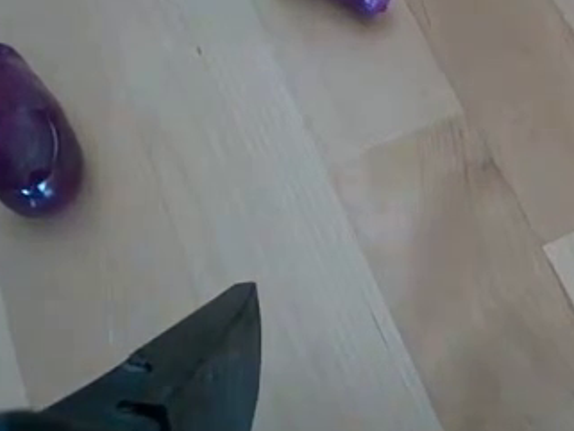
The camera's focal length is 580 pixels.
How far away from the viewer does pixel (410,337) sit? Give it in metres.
0.153 m.
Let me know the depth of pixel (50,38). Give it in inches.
7.9 in.
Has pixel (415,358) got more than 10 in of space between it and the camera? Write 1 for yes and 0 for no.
0
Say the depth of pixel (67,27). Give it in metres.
0.201 m.
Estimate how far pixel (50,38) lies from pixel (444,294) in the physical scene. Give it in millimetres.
147 mm.
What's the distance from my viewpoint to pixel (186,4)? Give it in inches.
7.9 in.
